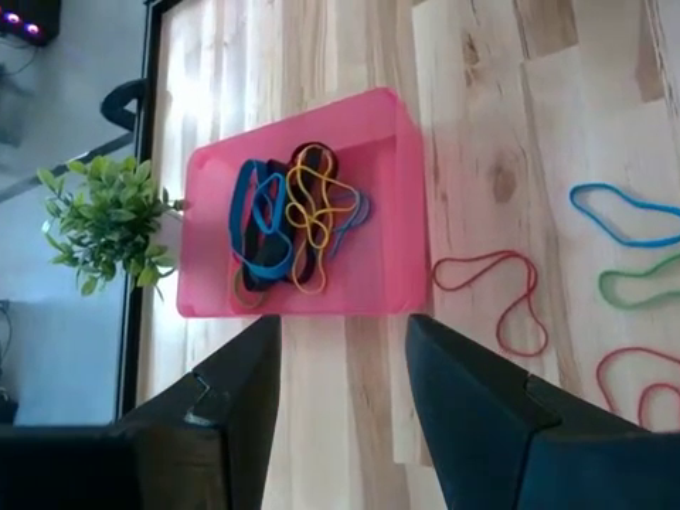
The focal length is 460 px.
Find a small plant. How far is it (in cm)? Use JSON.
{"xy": [106, 214], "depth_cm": 46.8}
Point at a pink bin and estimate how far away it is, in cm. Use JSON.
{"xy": [378, 269], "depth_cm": 41.9}
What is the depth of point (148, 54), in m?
0.699
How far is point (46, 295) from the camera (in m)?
2.617
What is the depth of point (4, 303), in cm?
289.9
